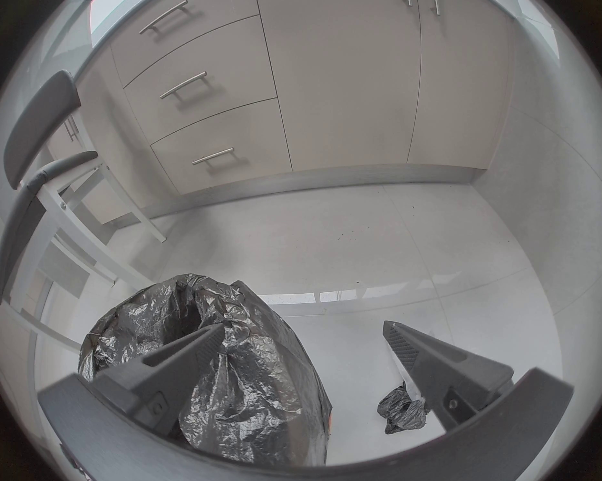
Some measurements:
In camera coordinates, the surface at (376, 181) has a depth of 0.590 m.
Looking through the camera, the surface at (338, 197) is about 0.573 m away.
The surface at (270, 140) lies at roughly 0.432 m from the camera.
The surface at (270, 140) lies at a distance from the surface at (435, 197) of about 0.607 m.
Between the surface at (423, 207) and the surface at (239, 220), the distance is 0.643 m.
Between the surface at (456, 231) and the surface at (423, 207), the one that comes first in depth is the surface at (456, 231).
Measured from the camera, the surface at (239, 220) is 0.574 m away.
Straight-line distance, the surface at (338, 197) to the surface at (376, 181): 0.175 m.
